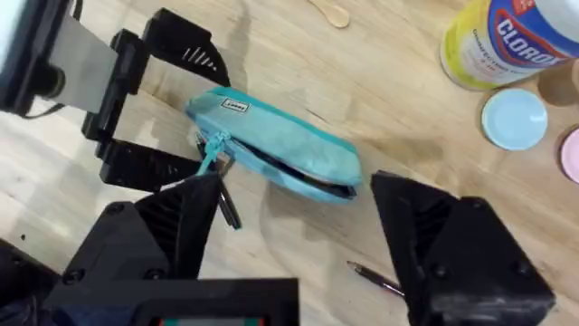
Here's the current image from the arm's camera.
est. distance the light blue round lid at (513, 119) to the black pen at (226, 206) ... 39.3 cm
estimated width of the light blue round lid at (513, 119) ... 8.0 cm
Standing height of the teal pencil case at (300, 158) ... 10.0 cm
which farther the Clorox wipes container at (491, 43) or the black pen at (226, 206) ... The black pen
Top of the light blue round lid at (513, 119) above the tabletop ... 1.5 cm
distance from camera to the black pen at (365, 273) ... 44.5 cm
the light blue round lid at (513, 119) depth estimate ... 42.7 cm
